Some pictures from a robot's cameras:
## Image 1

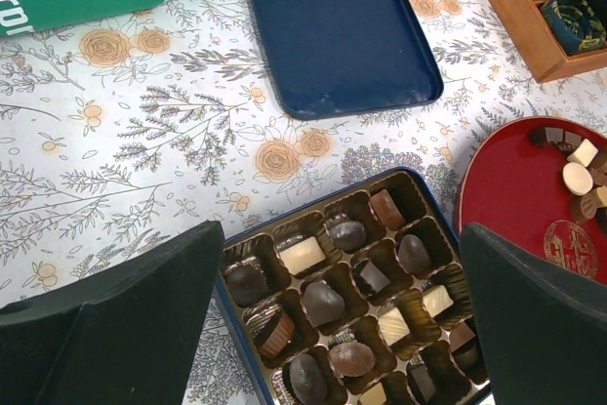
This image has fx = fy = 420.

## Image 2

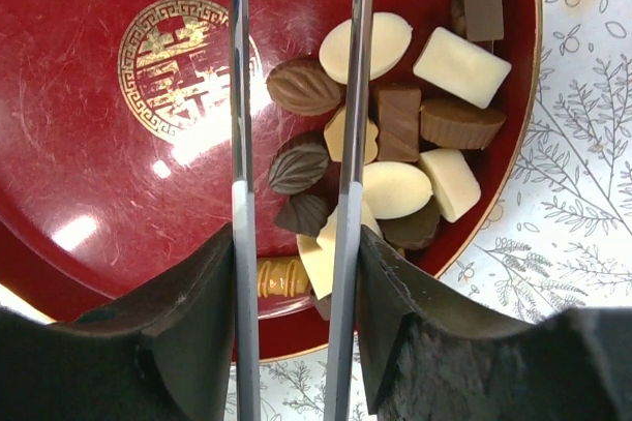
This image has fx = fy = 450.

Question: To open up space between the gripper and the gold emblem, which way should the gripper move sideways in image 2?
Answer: Right.

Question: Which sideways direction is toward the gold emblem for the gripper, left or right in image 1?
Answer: Right.

